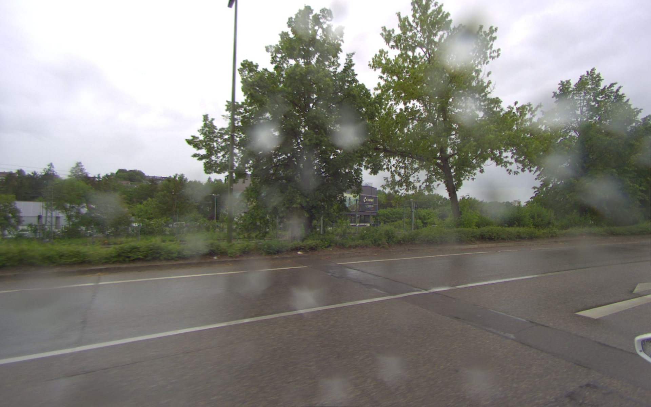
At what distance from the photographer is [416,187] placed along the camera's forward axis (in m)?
18.6

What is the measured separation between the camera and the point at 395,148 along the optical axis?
1634cm

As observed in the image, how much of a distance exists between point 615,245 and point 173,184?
5792 cm

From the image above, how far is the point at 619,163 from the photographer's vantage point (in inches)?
728

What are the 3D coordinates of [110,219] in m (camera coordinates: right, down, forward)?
(-31.38, 1.82, 48.12)

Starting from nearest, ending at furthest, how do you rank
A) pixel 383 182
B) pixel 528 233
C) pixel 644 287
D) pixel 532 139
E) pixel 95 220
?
pixel 644 287 → pixel 532 139 → pixel 528 233 → pixel 383 182 → pixel 95 220

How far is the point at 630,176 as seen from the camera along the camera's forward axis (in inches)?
736

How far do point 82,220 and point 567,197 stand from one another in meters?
54.1

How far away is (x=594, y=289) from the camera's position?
240 inches

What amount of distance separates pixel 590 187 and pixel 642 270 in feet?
41.0

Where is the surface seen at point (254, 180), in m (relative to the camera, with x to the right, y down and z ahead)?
(-2.72, -0.90, 12.34)

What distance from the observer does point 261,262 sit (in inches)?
347

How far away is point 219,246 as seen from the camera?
925cm

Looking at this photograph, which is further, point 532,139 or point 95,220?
point 95,220

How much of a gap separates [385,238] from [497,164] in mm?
7700

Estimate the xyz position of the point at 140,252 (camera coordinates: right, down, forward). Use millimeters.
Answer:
(-4513, 1081, 8026)

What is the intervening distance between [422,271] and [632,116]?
65.9ft

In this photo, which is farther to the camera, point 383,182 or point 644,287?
point 383,182

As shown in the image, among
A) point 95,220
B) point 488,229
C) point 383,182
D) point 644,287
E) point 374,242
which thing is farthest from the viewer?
point 95,220

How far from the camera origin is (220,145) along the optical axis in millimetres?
11676

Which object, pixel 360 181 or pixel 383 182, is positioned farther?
pixel 383 182

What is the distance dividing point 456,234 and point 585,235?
806 cm

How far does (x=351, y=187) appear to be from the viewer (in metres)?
14.7
